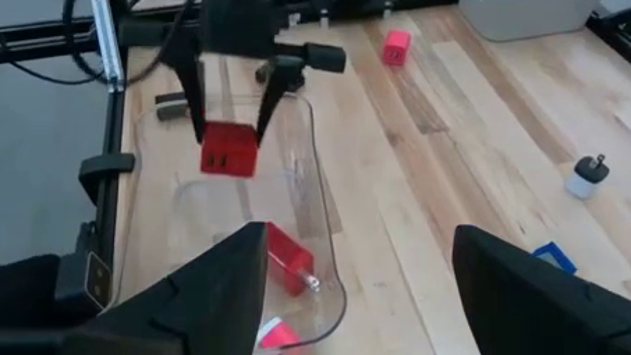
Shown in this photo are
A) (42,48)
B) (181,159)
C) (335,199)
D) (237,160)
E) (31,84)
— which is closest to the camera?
(237,160)

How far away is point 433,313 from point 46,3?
2.845m

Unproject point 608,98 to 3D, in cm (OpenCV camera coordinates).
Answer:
(40.1, -10.9, 60.9)

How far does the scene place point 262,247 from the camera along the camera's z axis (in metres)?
0.098

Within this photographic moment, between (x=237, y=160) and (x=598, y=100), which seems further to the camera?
(x=598, y=100)

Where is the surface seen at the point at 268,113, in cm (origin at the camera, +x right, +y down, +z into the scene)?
(-4.1, -5.6, 39.5)

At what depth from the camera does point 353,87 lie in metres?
0.630

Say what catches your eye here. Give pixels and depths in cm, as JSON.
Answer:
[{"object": "tray", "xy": [308, 177], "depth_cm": 52.1}]

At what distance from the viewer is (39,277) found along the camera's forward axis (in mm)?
635

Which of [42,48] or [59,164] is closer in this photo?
[42,48]

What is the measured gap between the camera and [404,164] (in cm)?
53.2

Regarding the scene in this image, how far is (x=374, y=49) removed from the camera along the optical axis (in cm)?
68.8

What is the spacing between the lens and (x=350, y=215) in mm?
486

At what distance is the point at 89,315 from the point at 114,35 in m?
0.409

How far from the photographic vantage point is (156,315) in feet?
0.206

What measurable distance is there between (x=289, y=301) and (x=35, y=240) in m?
1.423

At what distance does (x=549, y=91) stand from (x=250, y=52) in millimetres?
460

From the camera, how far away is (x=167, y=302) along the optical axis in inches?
2.62
